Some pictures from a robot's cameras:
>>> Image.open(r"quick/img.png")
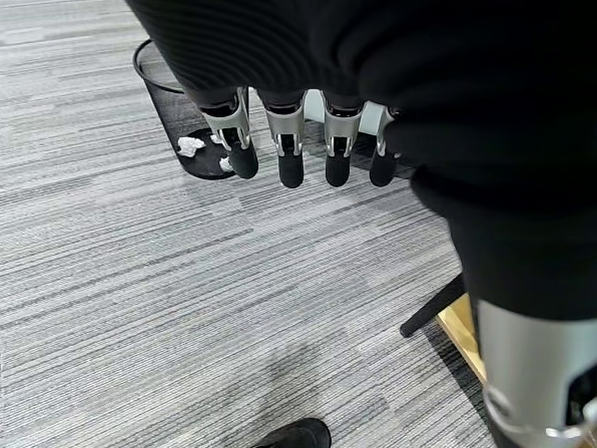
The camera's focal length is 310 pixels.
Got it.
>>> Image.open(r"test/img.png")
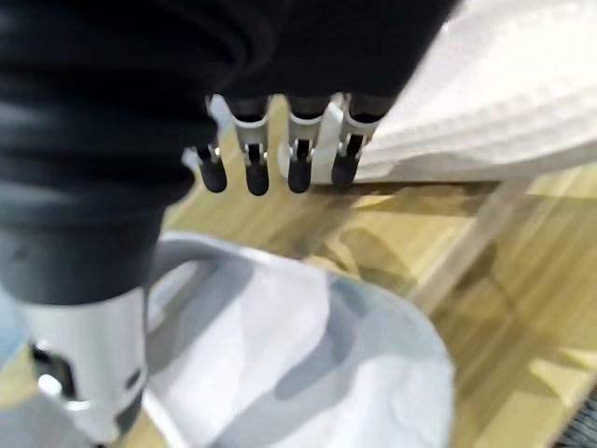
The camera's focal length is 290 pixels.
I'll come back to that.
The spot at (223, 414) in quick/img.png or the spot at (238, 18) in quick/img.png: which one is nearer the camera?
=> the spot at (238, 18) in quick/img.png
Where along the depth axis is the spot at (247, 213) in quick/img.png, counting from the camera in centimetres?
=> 72.9 cm
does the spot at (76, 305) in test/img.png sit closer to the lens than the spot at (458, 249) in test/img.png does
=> yes
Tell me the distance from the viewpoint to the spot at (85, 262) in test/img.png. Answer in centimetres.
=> 5.7 cm
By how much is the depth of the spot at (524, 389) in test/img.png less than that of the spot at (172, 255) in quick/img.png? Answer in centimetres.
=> 46.1 cm
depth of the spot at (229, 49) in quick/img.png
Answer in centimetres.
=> 7.4 cm
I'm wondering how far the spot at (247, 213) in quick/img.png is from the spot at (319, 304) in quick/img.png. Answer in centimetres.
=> 26.8 cm
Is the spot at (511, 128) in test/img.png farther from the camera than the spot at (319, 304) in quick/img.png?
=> no
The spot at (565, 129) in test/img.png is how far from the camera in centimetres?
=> 10.7 cm
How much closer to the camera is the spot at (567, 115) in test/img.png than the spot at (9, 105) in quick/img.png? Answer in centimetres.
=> 71.4 cm
